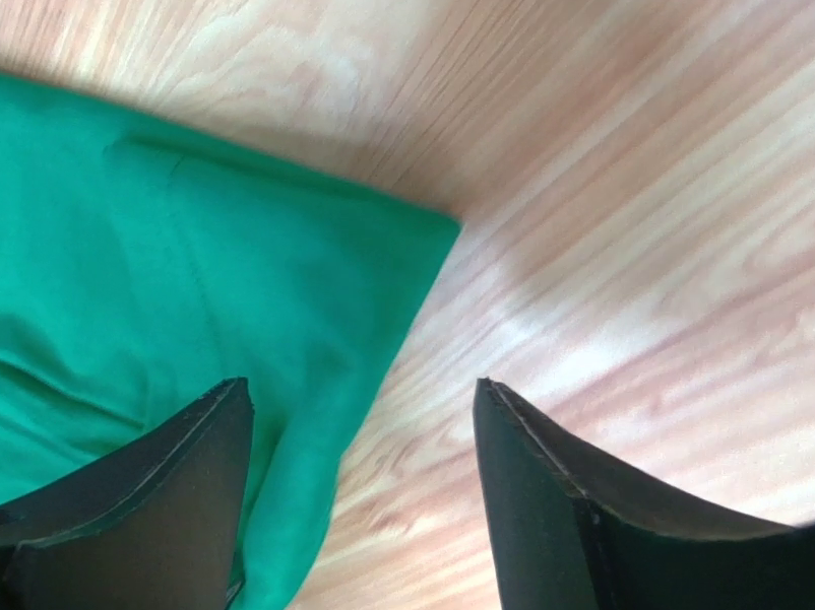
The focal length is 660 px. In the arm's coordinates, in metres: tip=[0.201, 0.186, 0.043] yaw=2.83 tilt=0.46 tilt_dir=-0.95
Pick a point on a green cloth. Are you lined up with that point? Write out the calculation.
Green cloth: pixel (18, 259)
Going straight down, the gripper lands at: (407, 325)
Gap right in the image ≈ -0.132 m
Gap up in the image ≈ -0.002 m
Image right, in the arm's axes = (cos(yaw), sin(yaw)) = (cos(2.83), sin(2.83)) = (-0.952, 0.307)
Image up, in the arm's axes = (-sin(yaw), cos(yaw)) = (-0.307, -0.952)
Move = gap right × image right + gap up × image up = -0.132 × (-0.952, 0.307) + (-0.002) × (-0.307, -0.952) = (0.126, -0.039) m
Target = tip + move = (0.201, 0.186) + (0.126, -0.039) = (0.327, 0.147) m
Length of the move = √(0.126² + (-0.039)²) = 0.132 m
Lined up (within 0.02 m)? 0.132 ≥ 0.02, so no
